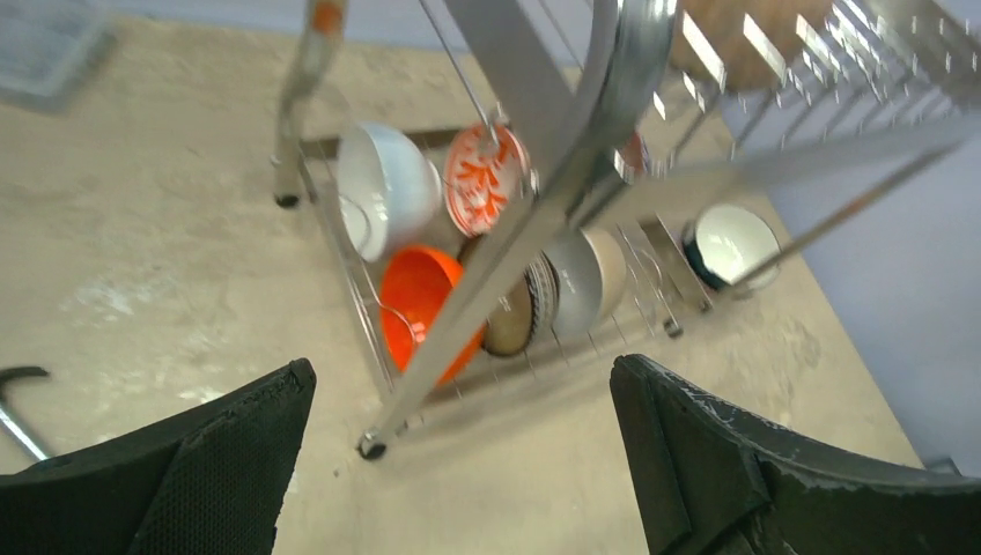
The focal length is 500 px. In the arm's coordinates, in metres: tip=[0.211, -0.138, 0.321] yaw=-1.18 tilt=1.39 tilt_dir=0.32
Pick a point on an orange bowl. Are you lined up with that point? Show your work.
Orange bowl: at (423, 272)
Spot straight below the gripper: (345, 504)
Error right in the image: about 0.024 m
Error up in the image: about 0.160 m
Image right, in the arm's axes = (cos(yaw), sin(yaw)) = (cos(-1.18), sin(-1.18)) = (0.381, -0.925)
Image up, in the arm's axes = (-sin(yaw), cos(yaw)) = (0.925, 0.381)
Move = error right * image right + error up * image up = 0.024 * (0.381, -0.925) + 0.160 * (0.925, 0.381) = (0.157, 0.039) m
Target = tip + move = (0.211, -0.138) + (0.157, 0.039) = (0.368, -0.099) m
Distance to move = sqrt(0.157^2 + 0.039^2) = 0.162 m
Lined up (within 0.02 m)? 0.162 >= 0.02, so no
